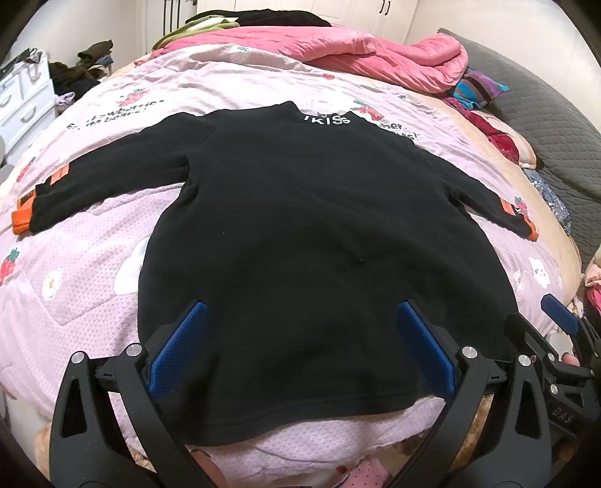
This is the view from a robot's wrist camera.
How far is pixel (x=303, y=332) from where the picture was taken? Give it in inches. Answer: 6.3 inches.
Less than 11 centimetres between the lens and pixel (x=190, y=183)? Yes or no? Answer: No.
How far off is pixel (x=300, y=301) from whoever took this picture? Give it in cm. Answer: 17.4 centimetres.
